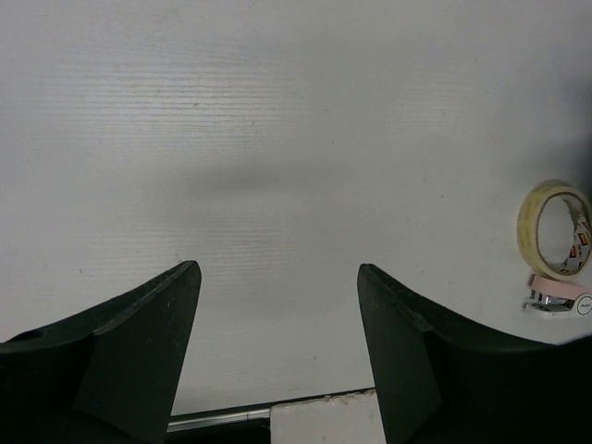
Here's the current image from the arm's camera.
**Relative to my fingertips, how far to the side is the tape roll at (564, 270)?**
To be in line with the tape roll at (564, 270), the fingertips should slide 28.5 centimeters right.

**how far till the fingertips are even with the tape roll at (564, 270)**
To be level with the tape roll at (564, 270), the gripper must still advance 11.9 centimeters.

